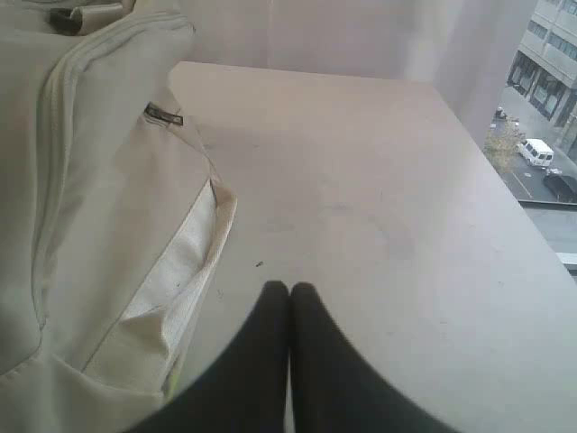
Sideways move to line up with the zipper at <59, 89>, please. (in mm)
It comes to 86 millimeters to the left.

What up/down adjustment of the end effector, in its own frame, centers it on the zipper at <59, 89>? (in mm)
Moving 51 millimeters up aligns it.

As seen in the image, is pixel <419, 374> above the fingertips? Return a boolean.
False.

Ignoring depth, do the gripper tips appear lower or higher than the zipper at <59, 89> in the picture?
The gripper tips are lower in the picture.

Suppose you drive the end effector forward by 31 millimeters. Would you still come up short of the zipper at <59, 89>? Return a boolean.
true

